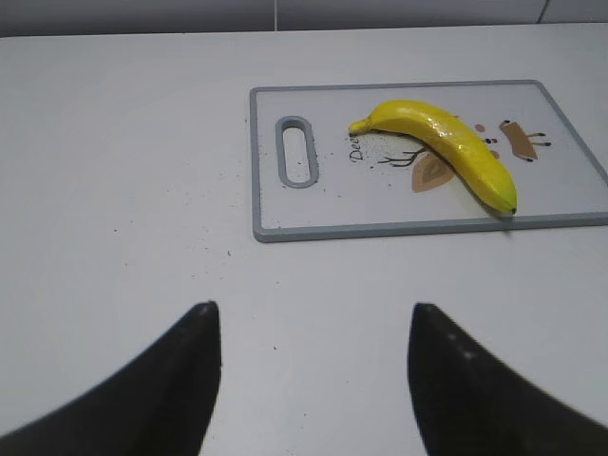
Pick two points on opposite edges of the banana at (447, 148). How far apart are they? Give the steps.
Real span ~ 16.0 cm
Edge pixels: (374, 110), (513, 182)
Span in pixels = sqrt((513 - 374)**2 + (182 - 110)**2) = 157 px
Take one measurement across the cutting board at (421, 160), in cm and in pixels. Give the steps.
Real span ~ 36.0 cm
Edge pixels: (252, 165), (593, 155)
Span in pixels = sqrt((593 - 252)**2 + (165 - 155)**2) = 341 px
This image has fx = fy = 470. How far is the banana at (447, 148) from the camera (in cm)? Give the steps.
Distance from the camera = focal length * real span / span in pixels = 470 * 16.0 / 157 = 47.9 cm
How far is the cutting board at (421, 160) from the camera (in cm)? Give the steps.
Distance from the camera = focal length * real span / span in pixels = 470 * 36.0 / 341 = 49.6 cm
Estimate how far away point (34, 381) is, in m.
0.331
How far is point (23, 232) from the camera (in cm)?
41.2
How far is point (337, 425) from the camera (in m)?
0.320
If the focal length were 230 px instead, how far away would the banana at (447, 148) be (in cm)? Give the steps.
Distance from the camera = focal length * real span / span in pixels = 230 * 16.0 / 157 = 23.4 cm
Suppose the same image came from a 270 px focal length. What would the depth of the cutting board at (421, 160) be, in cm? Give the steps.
Distance from the camera = focal length * real span / span in pixels = 270 * 36.0 / 341 = 28.5 cm
